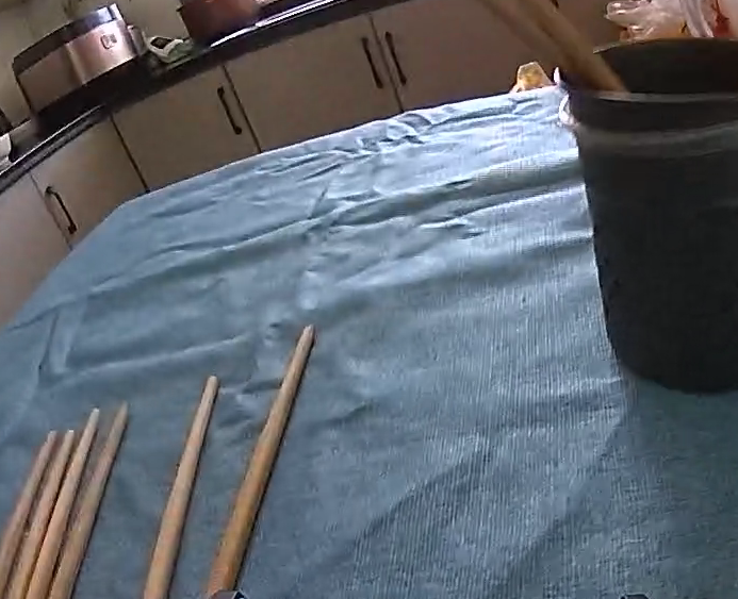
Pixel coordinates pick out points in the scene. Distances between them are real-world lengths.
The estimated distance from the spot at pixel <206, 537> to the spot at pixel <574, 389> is 5.4 in.
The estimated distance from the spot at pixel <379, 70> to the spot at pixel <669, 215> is 54.3 in.
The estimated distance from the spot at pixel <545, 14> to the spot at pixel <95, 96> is 66.9 in.
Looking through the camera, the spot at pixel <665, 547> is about 5.9 in away.
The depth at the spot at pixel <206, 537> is 8.3 in.
